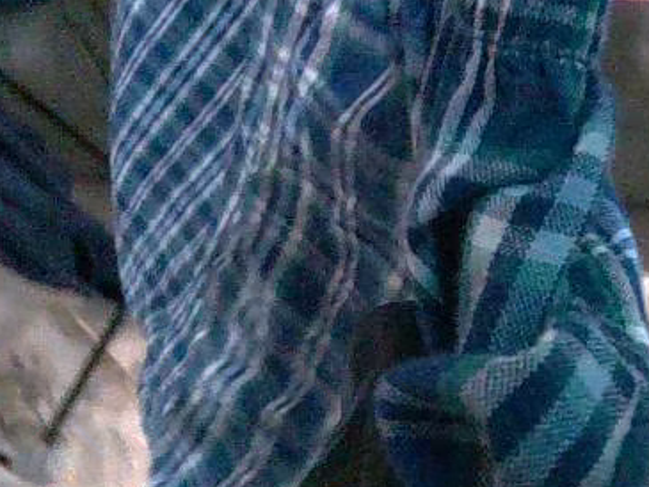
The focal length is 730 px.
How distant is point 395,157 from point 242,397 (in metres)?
0.061

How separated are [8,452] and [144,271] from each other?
3.713 ft

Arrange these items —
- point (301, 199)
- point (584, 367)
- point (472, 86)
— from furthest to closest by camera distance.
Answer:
point (301, 199) → point (472, 86) → point (584, 367)

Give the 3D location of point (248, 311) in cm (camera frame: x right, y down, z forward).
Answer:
(-1.6, 1.5, 16.0)

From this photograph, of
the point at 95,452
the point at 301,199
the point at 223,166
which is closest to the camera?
the point at 301,199

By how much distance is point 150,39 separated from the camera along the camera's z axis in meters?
0.252

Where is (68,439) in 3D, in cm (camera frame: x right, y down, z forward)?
(-40.6, 31.6, 119.0)

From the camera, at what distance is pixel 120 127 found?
0.854 feet

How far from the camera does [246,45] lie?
0.197 metres

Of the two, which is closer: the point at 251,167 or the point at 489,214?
the point at 489,214

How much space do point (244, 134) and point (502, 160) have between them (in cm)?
12.2

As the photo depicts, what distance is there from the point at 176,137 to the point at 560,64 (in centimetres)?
17.1

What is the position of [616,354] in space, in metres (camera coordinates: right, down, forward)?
(0.025, 0.010, 0.059)

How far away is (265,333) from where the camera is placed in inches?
6.02

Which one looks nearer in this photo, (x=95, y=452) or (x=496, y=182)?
(x=496, y=182)

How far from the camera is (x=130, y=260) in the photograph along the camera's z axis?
0.827 ft

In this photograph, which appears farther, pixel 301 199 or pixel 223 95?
pixel 223 95

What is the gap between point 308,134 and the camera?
14.6cm

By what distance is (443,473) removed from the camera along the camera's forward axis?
60 millimetres

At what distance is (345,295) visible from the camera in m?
0.138

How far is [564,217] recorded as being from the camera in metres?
0.067

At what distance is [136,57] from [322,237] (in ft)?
0.470

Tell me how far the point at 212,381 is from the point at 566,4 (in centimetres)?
12.2
